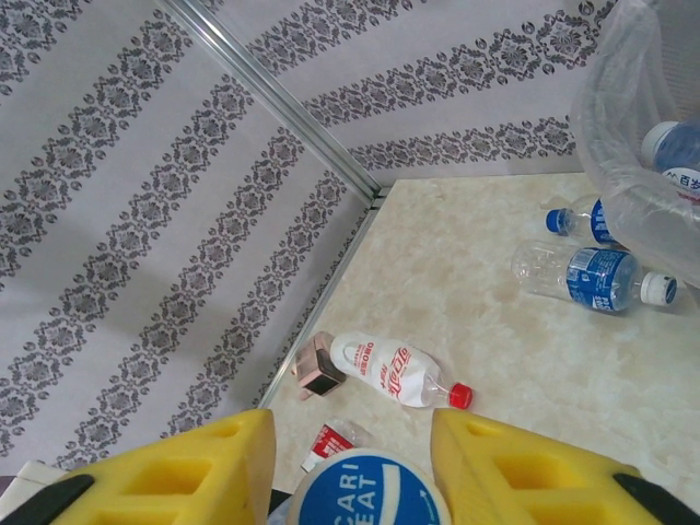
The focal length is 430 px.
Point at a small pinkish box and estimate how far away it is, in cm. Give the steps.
Position in the image: (317, 370)
Opposite edges: (309, 339), (325, 393)
Size in the image = √((325 - 309)² + (393 - 339)²) = 56 px
Physical size ≈ 8.8 cm
Depth = focal length × physical size / size in the image = 430 × 8.8 / 56 = 67.6 cm
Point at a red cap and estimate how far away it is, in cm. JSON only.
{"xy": [461, 396], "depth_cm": 51.4}
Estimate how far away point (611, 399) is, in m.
0.426
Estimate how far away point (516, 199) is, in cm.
64.8
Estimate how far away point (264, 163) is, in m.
0.823
